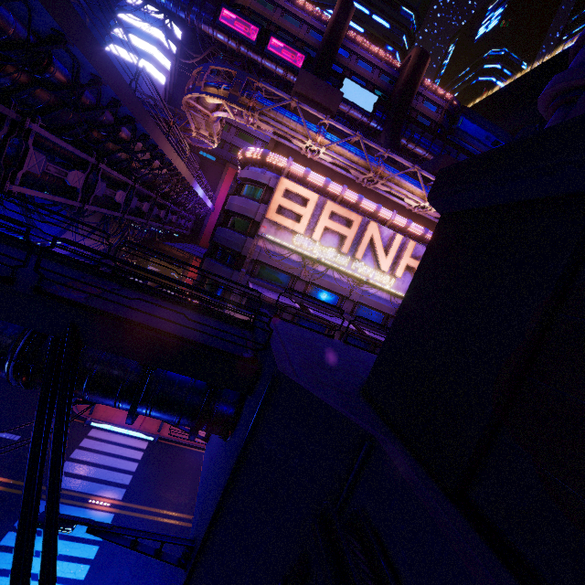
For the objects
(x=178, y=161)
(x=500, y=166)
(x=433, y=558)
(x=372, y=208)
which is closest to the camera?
(x=433, y=558)

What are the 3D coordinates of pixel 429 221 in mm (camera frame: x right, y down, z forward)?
(14293, -7409, 30594)

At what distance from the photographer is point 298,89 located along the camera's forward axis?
2472 cm

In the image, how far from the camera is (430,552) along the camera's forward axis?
9.93 ft

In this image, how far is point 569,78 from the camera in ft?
24.1

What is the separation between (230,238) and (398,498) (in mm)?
23247

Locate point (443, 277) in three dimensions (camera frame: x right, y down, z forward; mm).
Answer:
(2927, -292, 5660)

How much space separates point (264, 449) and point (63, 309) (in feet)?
16.1

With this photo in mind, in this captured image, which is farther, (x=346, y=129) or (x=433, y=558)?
(x=346, y=129)

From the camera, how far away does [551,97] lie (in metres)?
8.20

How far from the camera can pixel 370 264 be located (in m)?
25.6

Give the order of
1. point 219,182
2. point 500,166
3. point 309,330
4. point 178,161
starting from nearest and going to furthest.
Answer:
point 500,166 → point 309,330 → point 178,161 → point 219,182

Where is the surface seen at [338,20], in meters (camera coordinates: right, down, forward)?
(7.26, -42.79, 46.03)

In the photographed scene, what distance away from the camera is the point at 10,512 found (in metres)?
13.6

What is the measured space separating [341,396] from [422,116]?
67.9 metres

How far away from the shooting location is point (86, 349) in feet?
21.8

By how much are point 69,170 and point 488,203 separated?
1561cm

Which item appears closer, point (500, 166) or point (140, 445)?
point (500, 166)

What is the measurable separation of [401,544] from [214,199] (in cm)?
4513

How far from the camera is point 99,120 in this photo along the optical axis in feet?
38.9

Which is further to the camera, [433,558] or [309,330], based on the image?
[309,330]

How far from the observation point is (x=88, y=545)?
13.6m

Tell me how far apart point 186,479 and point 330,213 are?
853 inches
